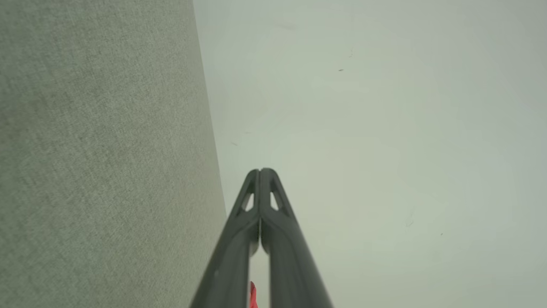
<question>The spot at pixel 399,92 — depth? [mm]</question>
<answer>About 366mm.</answer>
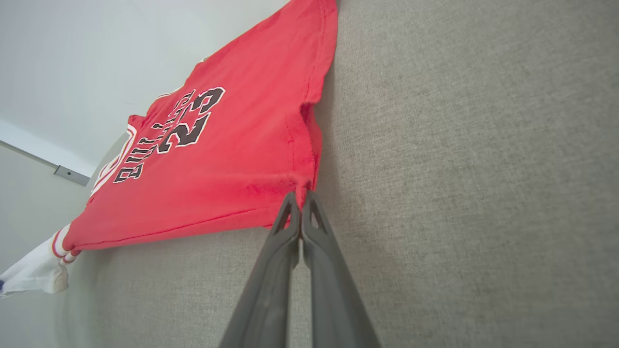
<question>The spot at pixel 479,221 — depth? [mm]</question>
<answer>About 100mm.</answer>
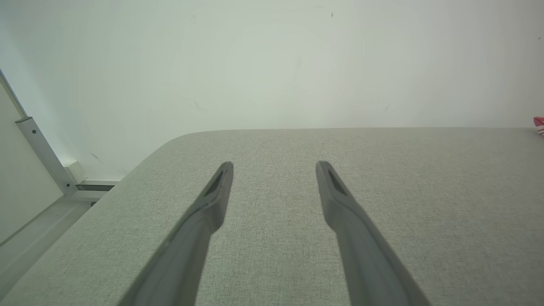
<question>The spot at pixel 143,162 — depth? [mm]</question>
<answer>About 411mm.</answer>
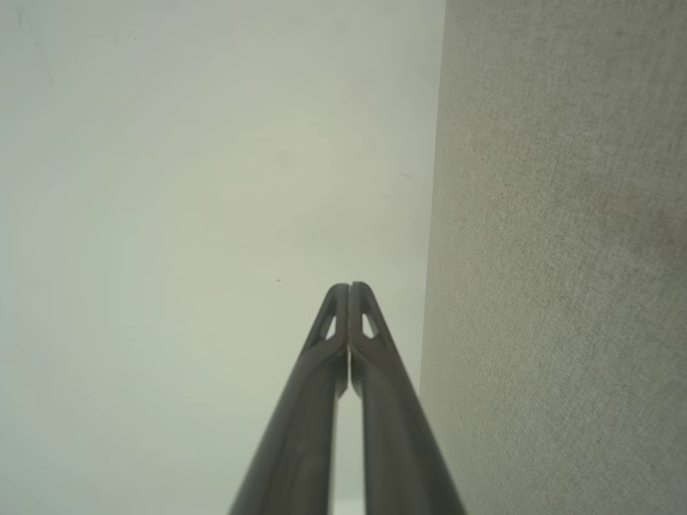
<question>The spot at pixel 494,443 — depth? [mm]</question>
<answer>About 233mm.</answer>
